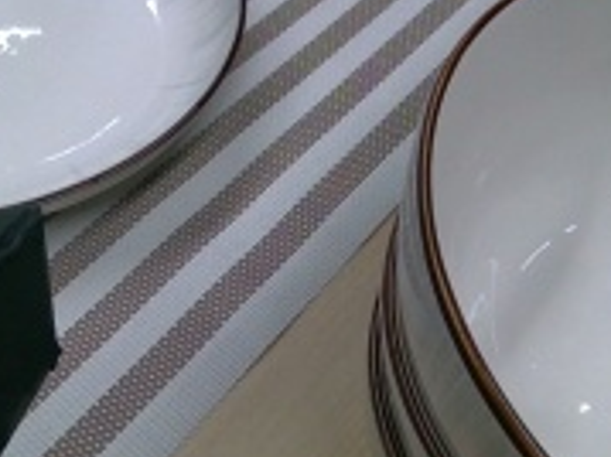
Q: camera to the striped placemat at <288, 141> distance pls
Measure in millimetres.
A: 263 millimeters
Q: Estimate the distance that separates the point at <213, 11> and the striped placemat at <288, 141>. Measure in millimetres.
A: 55 millimeters
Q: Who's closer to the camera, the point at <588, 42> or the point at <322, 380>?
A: the point at <588, 42>
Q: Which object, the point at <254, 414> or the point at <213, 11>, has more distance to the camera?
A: the point at <213, 11>
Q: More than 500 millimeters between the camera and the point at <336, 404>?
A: nope
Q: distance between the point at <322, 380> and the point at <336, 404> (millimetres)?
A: 8 millimeters
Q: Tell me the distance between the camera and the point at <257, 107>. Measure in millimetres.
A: 271 millimeters
